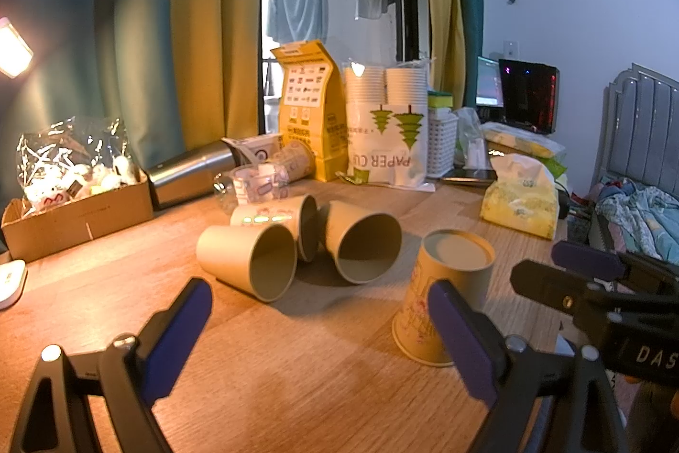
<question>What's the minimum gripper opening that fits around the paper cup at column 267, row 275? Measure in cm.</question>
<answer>Around 6 cm across.</answer>
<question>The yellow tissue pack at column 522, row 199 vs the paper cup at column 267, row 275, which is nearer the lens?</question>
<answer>It looks like the paper cup is nearer.</answer>
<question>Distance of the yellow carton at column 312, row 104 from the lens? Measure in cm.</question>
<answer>50 cm from the camera.</answer>
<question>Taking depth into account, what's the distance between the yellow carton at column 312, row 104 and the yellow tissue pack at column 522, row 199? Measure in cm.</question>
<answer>They're about 38 cm apart.</answer>
